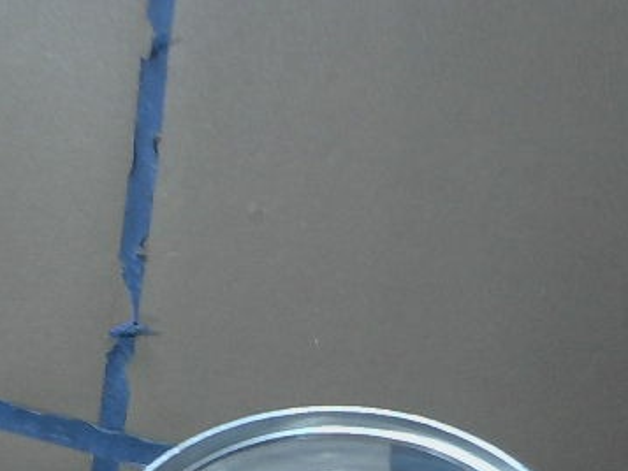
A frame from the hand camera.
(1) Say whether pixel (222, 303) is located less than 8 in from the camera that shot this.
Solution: No.
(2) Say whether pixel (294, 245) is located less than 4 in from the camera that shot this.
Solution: No.
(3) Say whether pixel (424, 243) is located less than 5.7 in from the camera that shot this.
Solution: No.
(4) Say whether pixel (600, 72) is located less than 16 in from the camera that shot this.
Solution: Yes.
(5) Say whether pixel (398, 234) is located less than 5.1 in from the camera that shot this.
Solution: No.
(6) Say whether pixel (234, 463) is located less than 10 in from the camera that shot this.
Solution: Yes.
